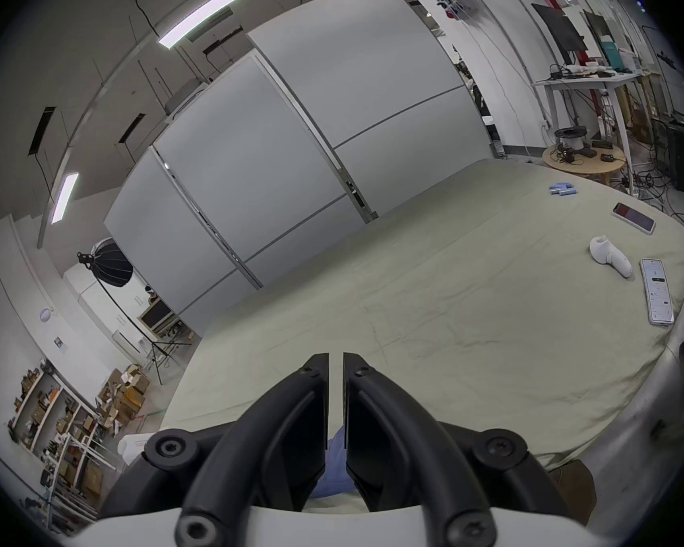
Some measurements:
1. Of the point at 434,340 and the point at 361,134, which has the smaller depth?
point at 434,340
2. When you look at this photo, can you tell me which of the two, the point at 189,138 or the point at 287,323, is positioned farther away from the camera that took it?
point at 189,138
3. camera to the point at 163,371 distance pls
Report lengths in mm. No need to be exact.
2823
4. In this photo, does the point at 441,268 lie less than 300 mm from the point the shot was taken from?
No
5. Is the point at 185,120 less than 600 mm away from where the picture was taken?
No
